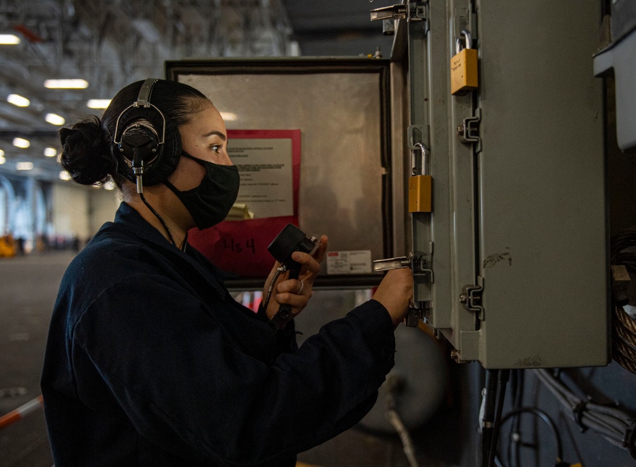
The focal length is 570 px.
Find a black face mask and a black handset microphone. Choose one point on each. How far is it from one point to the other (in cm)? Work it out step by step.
Black face mask: at (210, 193), depth ≈ 84.2 cm
Black handset microphone: at (287, 263), depth ≈ 91.3 cm
Offset across the image ≈ 15.4 cm
Depth offset = 91.3 - 84.2 = 7.1 cm
Straight-line distance = √(offset across the image² + depth offset²) = √(15.4² + 7.1²) = 17.0 cm
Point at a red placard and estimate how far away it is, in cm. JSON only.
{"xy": [250, 233], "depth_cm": 107.0}
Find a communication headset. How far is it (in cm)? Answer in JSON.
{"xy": [145, 142], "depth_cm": 76.4}
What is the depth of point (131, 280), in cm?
65.8
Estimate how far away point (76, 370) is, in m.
0.674
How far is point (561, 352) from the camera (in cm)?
67.8
